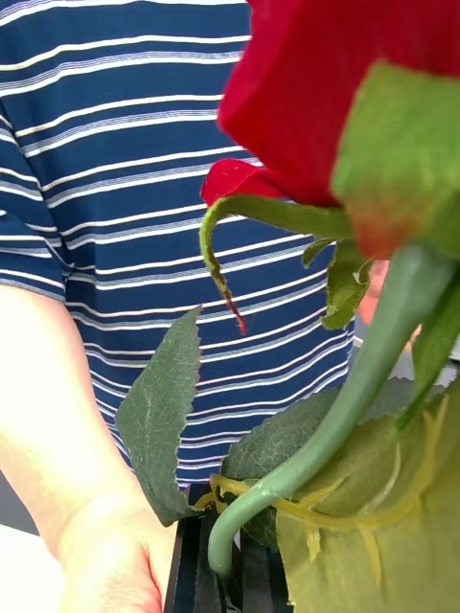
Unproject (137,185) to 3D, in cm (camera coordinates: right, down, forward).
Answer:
(-7.2, -10.2, 31.1)

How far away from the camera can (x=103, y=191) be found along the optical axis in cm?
31.1

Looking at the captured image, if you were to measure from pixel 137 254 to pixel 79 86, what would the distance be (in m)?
0.136

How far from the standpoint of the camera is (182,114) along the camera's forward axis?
0.295 meters

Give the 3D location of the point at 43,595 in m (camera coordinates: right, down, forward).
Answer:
(-0.220, 0.349, 0.452)

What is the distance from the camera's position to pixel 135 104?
0.290 meters

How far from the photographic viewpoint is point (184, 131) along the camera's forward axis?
0.983 ft

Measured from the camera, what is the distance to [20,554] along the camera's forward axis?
0.493m

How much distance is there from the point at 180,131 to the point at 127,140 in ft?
0.139

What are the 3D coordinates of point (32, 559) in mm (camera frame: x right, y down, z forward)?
(-252, 330, 487)

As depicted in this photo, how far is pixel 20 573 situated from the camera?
1.557ft

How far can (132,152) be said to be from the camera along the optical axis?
0.302 meters

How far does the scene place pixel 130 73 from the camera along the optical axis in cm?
28.3

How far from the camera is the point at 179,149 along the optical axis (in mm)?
304
